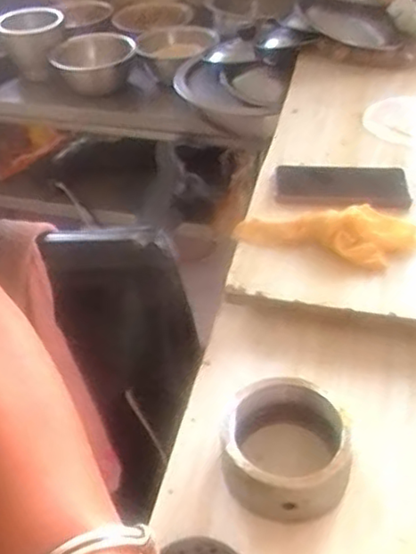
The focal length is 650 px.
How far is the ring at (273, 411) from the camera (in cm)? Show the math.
Edge pixels: (286, 377), (286, 522)
Actual size ≈ 11.7 cm
Apparent size = 522 − 377 = 145 px
Distance from the camera = focal length × actual size ÷ apparent size = 650 × 11.7 ÷ 145 = 52.4 cm
